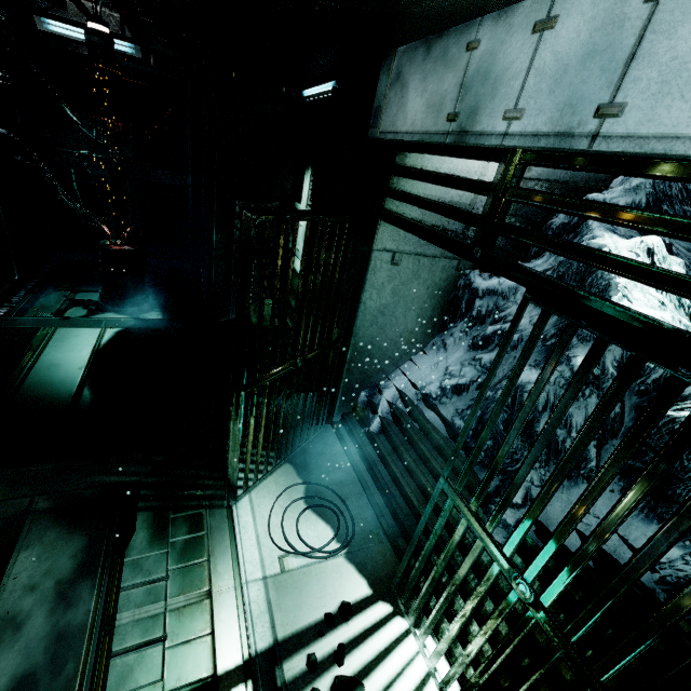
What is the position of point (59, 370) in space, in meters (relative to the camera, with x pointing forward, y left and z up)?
(4.98, 4.11, -0.37)

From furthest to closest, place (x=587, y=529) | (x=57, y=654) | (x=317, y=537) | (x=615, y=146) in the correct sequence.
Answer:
(x=317, y=537), (x=587, y=529), (x=57, y=654), (x=615, y=146)

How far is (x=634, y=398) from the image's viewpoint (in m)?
2.82

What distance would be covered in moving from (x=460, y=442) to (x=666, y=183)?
389cm

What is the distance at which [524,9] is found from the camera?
5.85 ft

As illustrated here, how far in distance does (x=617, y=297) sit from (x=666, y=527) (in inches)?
90.3

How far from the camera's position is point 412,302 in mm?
4566

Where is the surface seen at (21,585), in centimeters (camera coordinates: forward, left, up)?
(272, 256, -189)

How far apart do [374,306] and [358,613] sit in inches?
124

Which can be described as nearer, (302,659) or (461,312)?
(302,659)

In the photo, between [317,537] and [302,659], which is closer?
[302,659]

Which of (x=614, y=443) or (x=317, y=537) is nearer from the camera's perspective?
(x=614, y=443)

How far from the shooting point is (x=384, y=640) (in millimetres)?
2885

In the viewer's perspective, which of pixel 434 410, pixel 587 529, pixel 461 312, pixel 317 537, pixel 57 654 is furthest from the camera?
pixel 461 312

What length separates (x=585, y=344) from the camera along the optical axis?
3.01m

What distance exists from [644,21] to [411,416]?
12.7 ft

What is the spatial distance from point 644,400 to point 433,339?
8.46 ft

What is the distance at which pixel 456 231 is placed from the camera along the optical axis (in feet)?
14.0

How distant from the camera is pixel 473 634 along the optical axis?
288 cm

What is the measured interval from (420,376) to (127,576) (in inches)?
147

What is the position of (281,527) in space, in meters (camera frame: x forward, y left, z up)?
(3.56, 0.66, -1.87)

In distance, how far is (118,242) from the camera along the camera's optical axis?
7.08 meters

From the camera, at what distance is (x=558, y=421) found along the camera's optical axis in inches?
68.7
